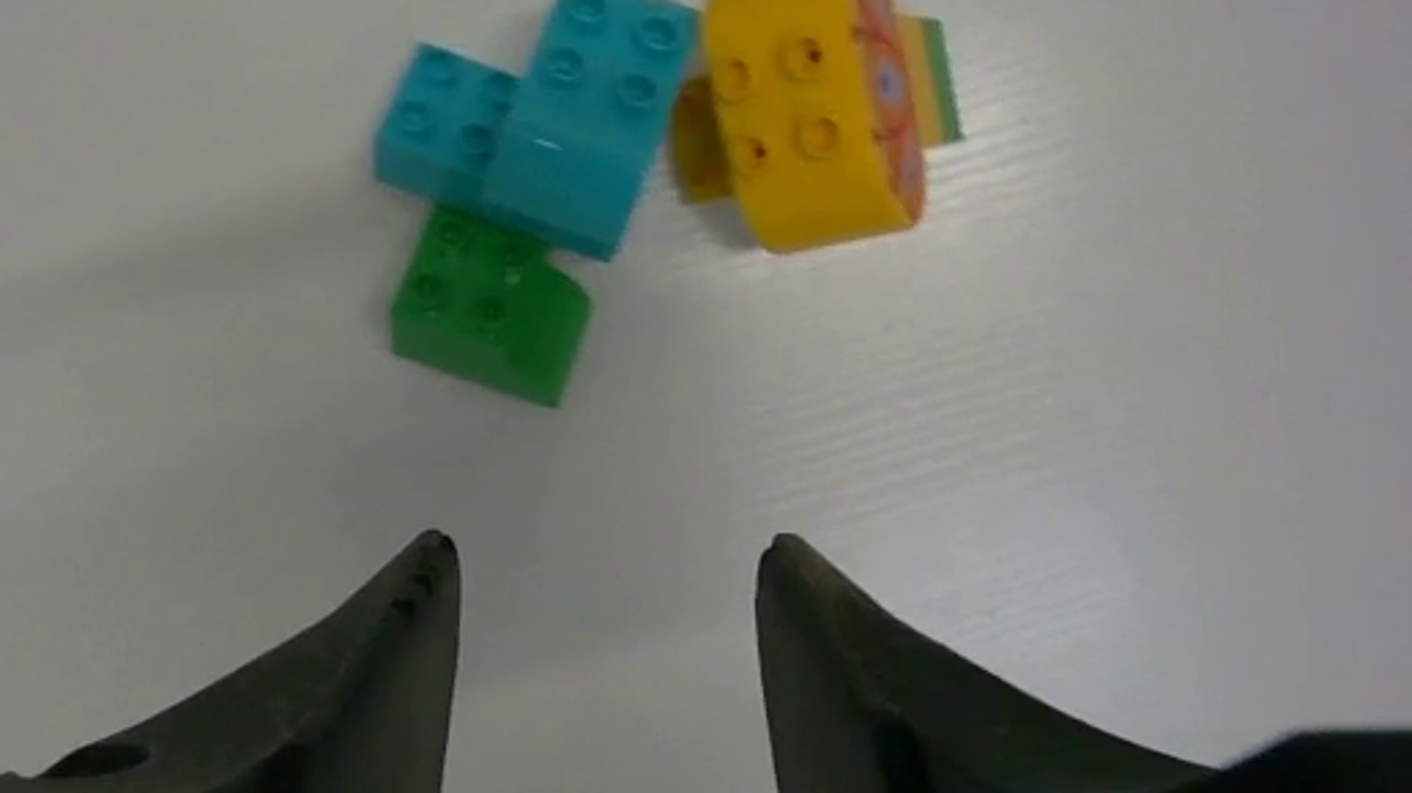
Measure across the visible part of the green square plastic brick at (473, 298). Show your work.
Physical size ~ 4.6 cm
Edge pixels: (405, 276), (582, 335)
Size in the image = sqrt((582 - 405)**2 + (335 - 276)**2) = 187 px
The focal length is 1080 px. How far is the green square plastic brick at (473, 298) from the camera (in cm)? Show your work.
Distance from the camera = focal length * physical size / size in the image = 1080 * 4.6 / 187 = 26.6 cm
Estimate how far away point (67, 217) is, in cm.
29.5
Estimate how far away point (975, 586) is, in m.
0.313
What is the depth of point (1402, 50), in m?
0.291
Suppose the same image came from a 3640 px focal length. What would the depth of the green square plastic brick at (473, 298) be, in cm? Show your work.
Distance from the camera = focal length * physical size / size in the image = 3640 * 4.6 / 187 = 89.5 cm
